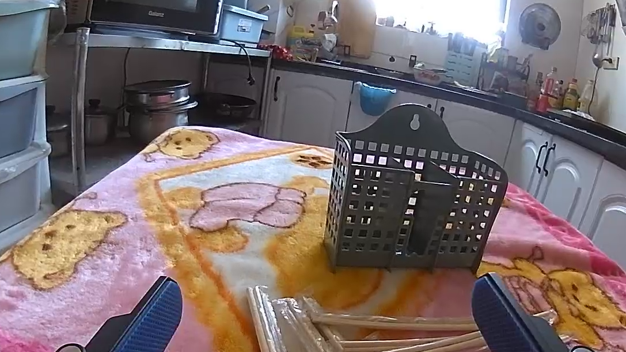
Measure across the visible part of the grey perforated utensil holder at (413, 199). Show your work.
Actual span ≈ 17.4 cm
Edges: (415, 267), (417, 105)
Apparent span = √((417 − 415)² + (267 − 105)²) = 162 px
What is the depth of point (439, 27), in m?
2.00
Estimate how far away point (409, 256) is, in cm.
35.0
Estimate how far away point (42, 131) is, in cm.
62.0
